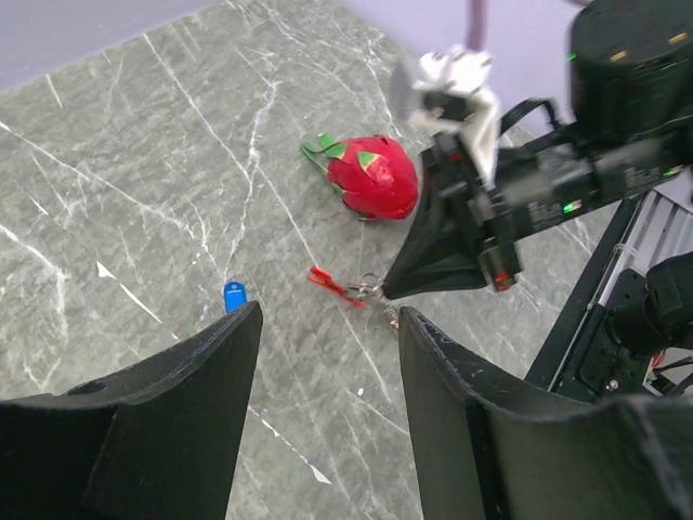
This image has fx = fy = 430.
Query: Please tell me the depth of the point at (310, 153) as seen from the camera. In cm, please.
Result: 56.7 cm.
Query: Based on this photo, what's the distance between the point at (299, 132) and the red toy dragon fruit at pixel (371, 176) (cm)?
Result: 17.8 cm.
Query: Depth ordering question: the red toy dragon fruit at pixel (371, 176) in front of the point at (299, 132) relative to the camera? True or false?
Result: True.
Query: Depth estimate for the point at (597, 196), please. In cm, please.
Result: 25.7 cm.
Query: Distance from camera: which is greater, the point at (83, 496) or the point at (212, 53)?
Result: The point at (212, 53).
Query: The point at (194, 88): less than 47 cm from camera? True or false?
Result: False.
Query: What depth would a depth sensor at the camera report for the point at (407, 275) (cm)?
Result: 32.0 cm.
